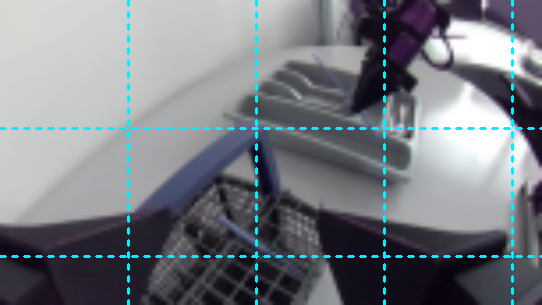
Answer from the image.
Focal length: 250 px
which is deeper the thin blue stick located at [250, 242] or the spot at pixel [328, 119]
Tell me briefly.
The spot at pixel [328, 119], by depth.
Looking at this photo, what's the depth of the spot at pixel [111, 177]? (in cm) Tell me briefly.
Looks like 45.3 cm.
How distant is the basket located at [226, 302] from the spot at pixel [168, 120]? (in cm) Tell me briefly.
Roughly 51.6 cm in a straight line.
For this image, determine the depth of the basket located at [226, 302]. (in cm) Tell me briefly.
Its depth is about 16.4 cm.
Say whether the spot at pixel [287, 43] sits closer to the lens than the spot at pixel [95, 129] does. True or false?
False.
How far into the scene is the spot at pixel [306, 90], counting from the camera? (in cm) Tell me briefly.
Its depth is about 59.0 cm.
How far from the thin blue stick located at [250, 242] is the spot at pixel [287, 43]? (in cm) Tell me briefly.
Around 109.1 cm.
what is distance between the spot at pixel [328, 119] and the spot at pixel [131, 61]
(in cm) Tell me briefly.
48.9 cm
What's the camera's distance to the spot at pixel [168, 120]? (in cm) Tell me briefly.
Around 58.9 cm.
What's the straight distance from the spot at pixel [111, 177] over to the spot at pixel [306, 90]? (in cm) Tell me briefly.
My estimate is 48.2 cm.
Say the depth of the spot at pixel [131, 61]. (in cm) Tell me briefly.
Looks like 54.0 cm.
